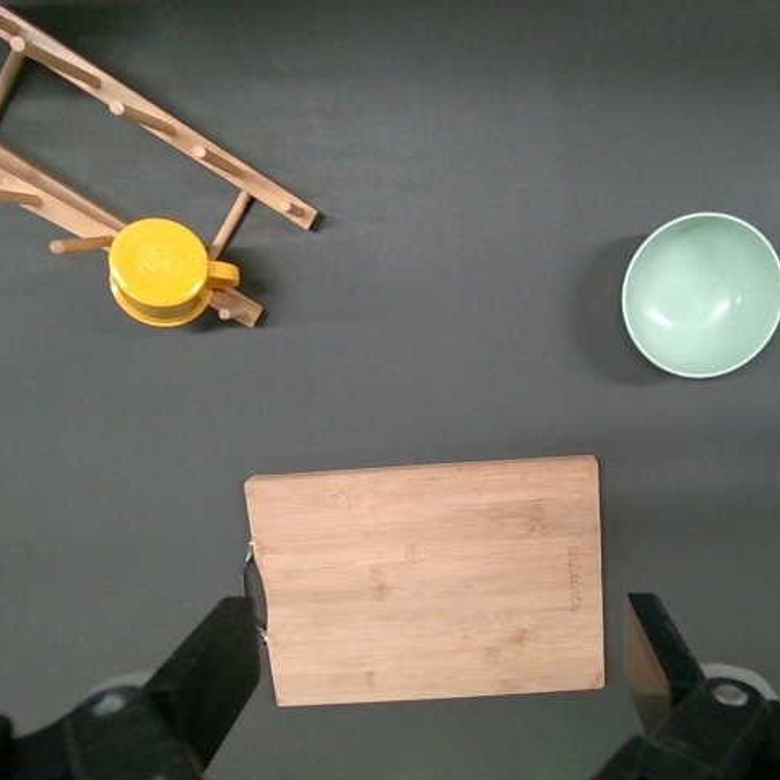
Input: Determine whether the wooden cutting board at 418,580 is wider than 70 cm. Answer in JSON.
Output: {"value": false}
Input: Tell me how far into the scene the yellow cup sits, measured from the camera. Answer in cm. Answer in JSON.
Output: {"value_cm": 46}
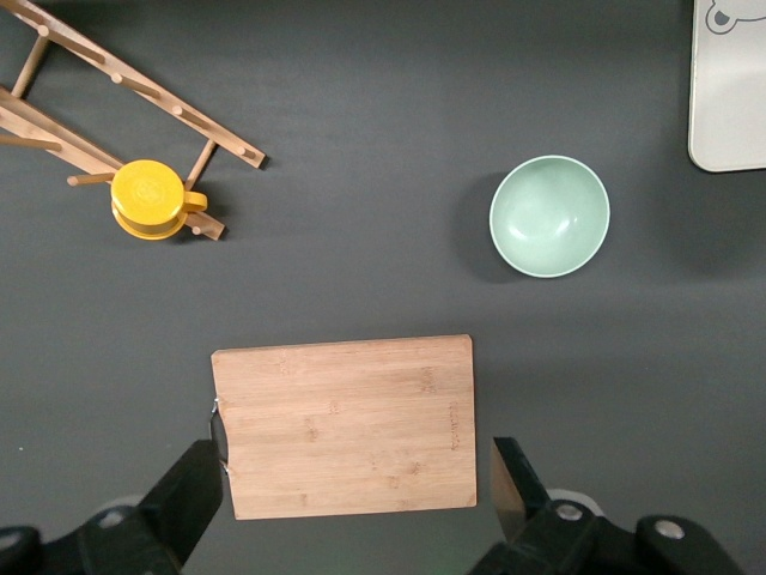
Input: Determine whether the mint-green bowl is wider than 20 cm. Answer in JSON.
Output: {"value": false}
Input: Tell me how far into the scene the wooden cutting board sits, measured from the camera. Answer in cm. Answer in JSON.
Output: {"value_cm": 61}
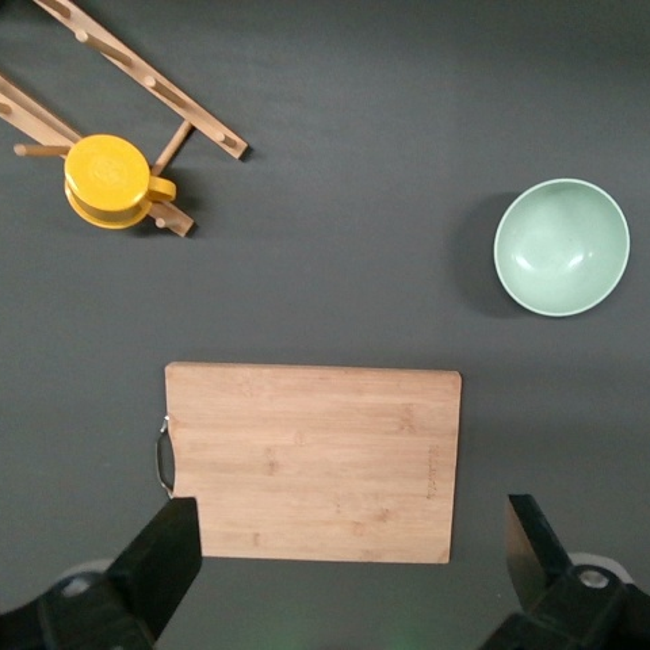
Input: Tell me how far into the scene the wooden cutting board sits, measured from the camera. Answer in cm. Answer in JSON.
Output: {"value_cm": 61}
